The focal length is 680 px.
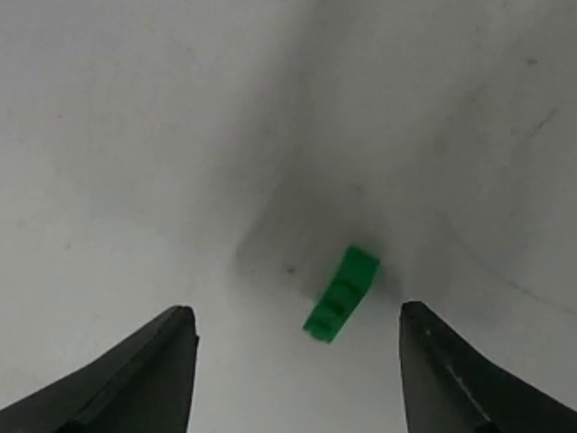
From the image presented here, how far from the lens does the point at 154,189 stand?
16.2 cm

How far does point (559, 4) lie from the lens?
0.10 metres

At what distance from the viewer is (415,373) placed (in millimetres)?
117

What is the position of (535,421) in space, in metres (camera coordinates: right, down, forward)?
(0.029, 0.024, 0.077)

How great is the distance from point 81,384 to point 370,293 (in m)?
0.08

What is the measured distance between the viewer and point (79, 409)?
0.284ft

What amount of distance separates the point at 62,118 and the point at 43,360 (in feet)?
0.39

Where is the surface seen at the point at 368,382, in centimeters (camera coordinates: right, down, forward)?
(2.2, 4.5, 18.0)

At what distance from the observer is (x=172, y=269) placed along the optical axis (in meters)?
0.18

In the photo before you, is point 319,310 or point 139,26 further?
point 319,310

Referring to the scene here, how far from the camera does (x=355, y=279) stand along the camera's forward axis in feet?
0.48

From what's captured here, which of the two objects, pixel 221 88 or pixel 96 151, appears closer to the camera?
pixel 221 88

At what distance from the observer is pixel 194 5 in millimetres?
125

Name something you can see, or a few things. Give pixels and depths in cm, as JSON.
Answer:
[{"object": "small green lego", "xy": [339, 293], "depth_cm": 14.8}]

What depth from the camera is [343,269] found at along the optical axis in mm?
149

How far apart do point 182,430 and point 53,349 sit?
0.12m

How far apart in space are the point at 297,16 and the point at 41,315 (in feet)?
0.50

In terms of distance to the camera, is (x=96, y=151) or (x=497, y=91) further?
(x=96, y=151)
